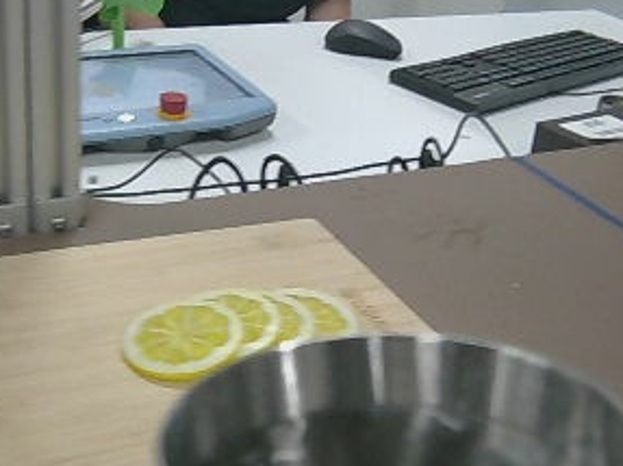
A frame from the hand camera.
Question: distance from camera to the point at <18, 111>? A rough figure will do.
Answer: Roughly 56cm

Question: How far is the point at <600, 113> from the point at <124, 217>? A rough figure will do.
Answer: Roughly 61cm

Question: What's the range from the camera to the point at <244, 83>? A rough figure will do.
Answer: Roughly 111cm

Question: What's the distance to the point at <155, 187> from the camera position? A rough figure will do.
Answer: Roughly 92cm

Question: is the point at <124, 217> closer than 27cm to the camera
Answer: No

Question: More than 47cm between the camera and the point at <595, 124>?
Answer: Yes

